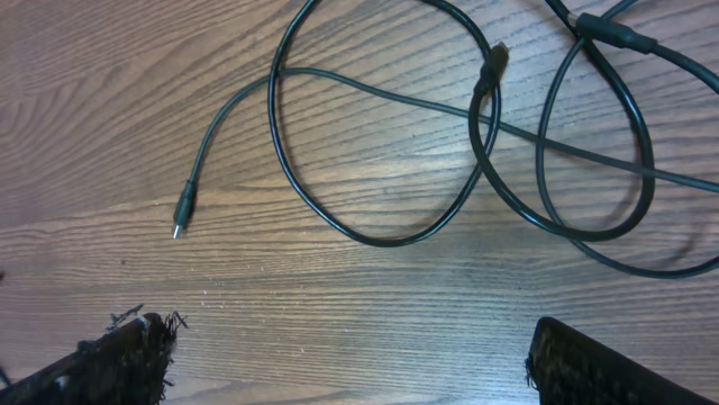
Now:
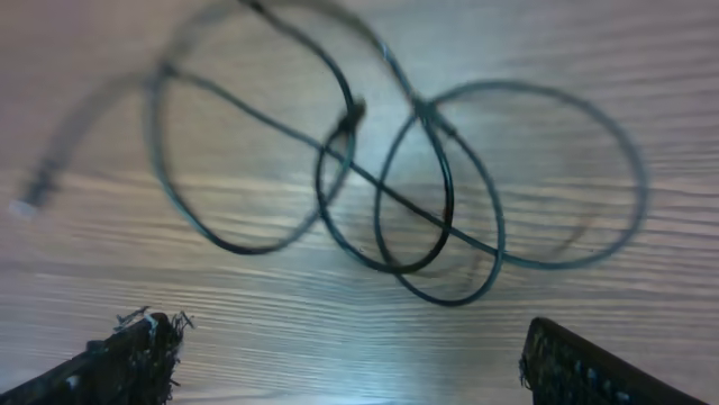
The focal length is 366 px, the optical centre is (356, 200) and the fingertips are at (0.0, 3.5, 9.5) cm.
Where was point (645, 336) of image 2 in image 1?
out of view
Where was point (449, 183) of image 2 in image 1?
[640, 121]
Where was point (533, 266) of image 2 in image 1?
out of view
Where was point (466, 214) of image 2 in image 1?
[669, 157]
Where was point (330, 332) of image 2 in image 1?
[497, 324]
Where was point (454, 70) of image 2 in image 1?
out of view
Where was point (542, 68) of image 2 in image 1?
out of view
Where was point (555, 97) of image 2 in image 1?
out of view
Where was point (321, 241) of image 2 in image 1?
[477, 221]
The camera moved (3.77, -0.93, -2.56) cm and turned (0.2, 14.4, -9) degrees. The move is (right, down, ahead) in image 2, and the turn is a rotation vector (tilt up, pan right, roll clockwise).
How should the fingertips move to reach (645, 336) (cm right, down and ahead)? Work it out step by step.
Same point in image 1: out of view, so can't triangulate
Estimated depth ~ 23.6 cm
Right of the camera ~ 18.9 cm
Down from the camera ~ 8.9 cm
From the fingertips = (right, down, depth) - fingertips = (18.9, 8.9, 23.6) - (0.0, 3.5, 9.5) = (18.9, 5.4, 14.1) cm
Between the fingers? no
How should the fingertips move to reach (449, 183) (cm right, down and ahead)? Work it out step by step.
Same point in image 1: (640, 121)
Lens distortion: small
With the camera's turn undone = (640, 121) rotated by (-0.2, -14.4, 9) degrees = (522, 166)
Shift in x = 522 - 449 = 73 px
Pixels from centre = 522 - 356 = 166 px
Depth = (focal length * move right - pixels from centre * move ahead) / shift = (366 * 3.77 - 166 * (-2.56)) / 73 = (1379.82 - (-424.96)) / 73 = 1804.78 / 73 = 24.7 cm
Right of the camera = (x - centre x) * depth / focal length = (449 - 356) * 24.7 / 366 = 6.3 cm
Down from the camera = (y - centre y) * depth / focal length = (183 - 200) * 24.7 / 366 = -1.1 cm
From the fingertips = (right, down, depth) - fingertips = (6.3, -1.1, 24.7) - (0.0, 3.5, 9.5) = (6.3, -4.6, 15.2) cm
Between the fingers? no
